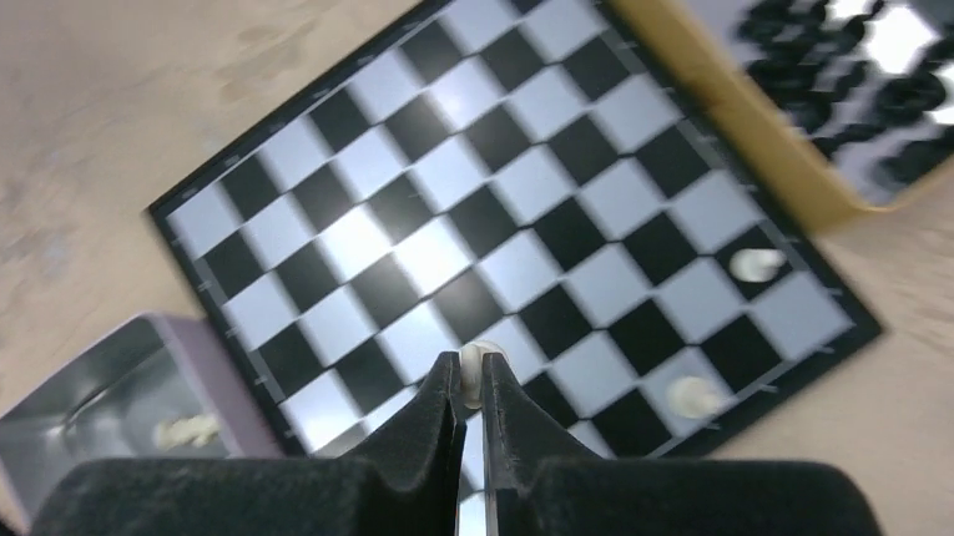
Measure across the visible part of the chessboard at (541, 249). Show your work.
Real size ≈ 27.3 cm
Edges: (282, 440), (708, 126)
Apparent size = √((708 - 282)² + (440 - 126)²) = 529 px
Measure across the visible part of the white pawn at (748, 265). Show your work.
Real size ≈ 2.5 cm
Edges: (730, 265), (782, 265)
Apparent size = 782 - 730 = 52 px
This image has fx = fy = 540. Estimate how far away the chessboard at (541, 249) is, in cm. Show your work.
Depth = focal length · real size / apparent size = 540 · 27.3 / 529 = 27.9 cm
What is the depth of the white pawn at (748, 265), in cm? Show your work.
Depth = focal length · real size / apparent size = 540 · 2.5 / 52 = 26.0 cm
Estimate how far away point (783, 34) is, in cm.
27.9
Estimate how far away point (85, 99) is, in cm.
34.4
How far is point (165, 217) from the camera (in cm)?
30.8
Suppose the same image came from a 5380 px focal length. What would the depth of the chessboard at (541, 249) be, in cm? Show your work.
Depth = focal length · real size / apparent size = 5380 · 27.3 / 529 = 277.6 cm
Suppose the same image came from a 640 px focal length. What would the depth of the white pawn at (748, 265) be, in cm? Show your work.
Depth = focal length · real size / apparent size = 640 · 2.5 / 52 = 30.8 cm
